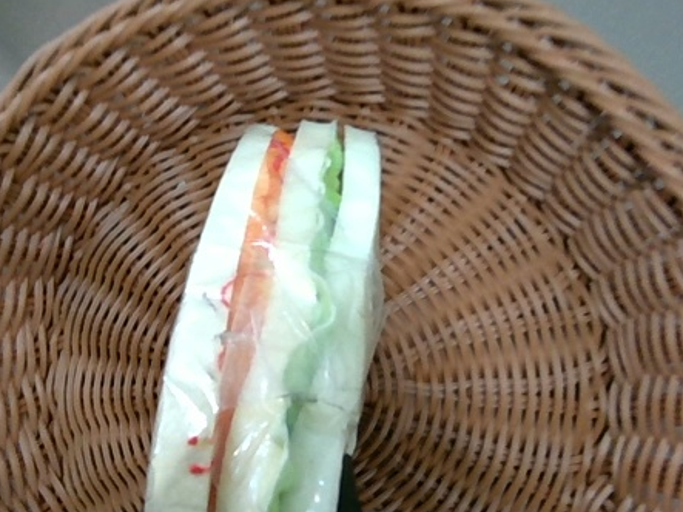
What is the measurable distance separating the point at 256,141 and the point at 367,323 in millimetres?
52

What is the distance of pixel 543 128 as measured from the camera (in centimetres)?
19.5

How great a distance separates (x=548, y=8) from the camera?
0.178 metres

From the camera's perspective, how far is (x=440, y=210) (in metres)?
0.222

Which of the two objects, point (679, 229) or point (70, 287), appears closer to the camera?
point (679, 229)

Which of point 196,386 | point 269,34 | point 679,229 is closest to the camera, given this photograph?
point 196,386

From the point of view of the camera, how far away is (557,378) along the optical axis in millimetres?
218

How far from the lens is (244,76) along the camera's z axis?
0.706ft

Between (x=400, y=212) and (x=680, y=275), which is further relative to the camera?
(x=400, y=212)

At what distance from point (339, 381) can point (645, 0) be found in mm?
197

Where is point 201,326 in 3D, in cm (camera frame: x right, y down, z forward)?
(-2.9, 1.4, 12.0)

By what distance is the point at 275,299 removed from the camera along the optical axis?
0.403 feet

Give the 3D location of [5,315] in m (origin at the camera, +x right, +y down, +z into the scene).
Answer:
(-0.128, 0.023, 0.218)

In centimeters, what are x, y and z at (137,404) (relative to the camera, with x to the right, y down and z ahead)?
(-8.0, 5.9, 22.9)

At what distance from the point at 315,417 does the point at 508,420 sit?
0.400 ft

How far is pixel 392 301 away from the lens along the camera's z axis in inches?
8.96

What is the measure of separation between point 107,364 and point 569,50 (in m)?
0.196

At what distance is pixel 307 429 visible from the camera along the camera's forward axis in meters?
0.121

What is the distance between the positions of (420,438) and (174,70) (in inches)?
6.37

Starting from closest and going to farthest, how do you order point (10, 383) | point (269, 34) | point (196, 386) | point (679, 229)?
point (196, 386) → point (679, 229) → point (269, 34) → point (10, 383)

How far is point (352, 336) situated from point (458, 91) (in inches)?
4.42

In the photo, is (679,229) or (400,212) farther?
(400,212)

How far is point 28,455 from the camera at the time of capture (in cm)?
22.0
